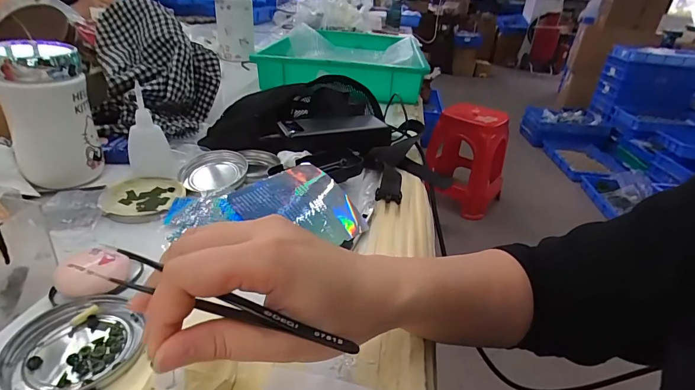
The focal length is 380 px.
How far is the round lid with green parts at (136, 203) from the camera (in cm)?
40.8
